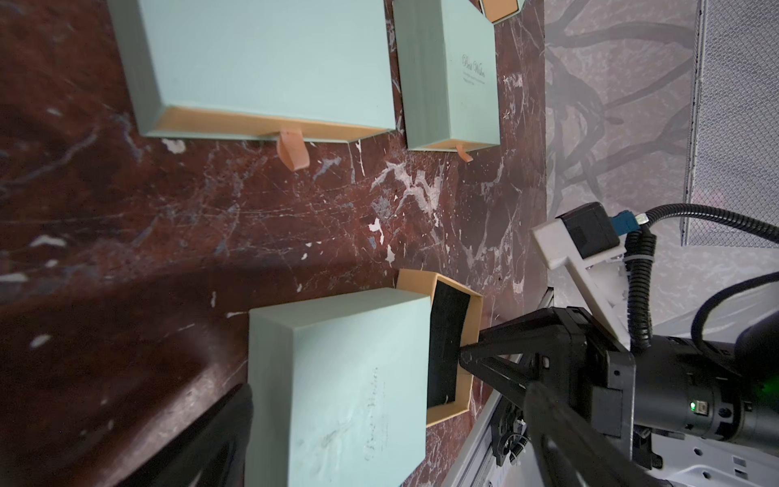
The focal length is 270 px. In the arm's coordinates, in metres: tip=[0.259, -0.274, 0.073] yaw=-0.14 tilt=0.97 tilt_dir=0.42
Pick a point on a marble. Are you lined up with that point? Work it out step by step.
Marble: pixel (155, 235)
Going straight down, the gripper lands at: (340, 374)
Offset right in the picture ≈ -0.051 m
Offset up in the picture ≈ 0.052 m
Picture right, in the arm's axes = (cos(yaw), sin(yaw)) = (cos(-0.14), sin(-0.14)) = (0.990, -0.140)
Picture up, in the arm's axes = (-sin(yaw), cos(yaw)) = (0.140, 0.990)
Move = offset right × picture right + offset up × picture up = -0.051 × (0.990, -0.140) + 0.052 × (0.140, 0.990) = (-0.043, 0.059) m
Goal = tip + move = (0.259, -0.274) + (-0.043, 0.059) = (0.216, -0.215) m
Distance to move = √((-0.043)² + 0.059²) = 0.073 m
Lined up (within 0.02 m)? 0.073 ≥ 0.02, so no
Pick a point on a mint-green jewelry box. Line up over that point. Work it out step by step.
Mint-green jewelry box: pixel (236, 68)
Going straight down, the gripper lands at: (340, 374)
Offset right in the picture ≈ -0.040 m
Offset up in the picture ≈ 0.097 m
Picture right, in the arm's axes = (cos(yaw), sin(yaw)) = (cos(-0.14), sin(-0.14)) = (0.990, -0.140)
Picture up, in the arm's axes = (-sin(yaw), cos(yaw)) = (0.140, 0.990)
Move = offset right × picture right + offset up × picture up = -0.040 × (0.990, -0.140) + 0.097 × (0.140, 0.990) = (-0.026, 0.102) m
Goal = tip + move = (0.259, -0.274) + (-0.026, 0.102) = (0.233, -0.172) m
Distance to move = √((-0.026)² + 0.102²) = 0.105 m
Lined up before moving (within 0.02 m)? 0.105 ≥ 0.02, so no
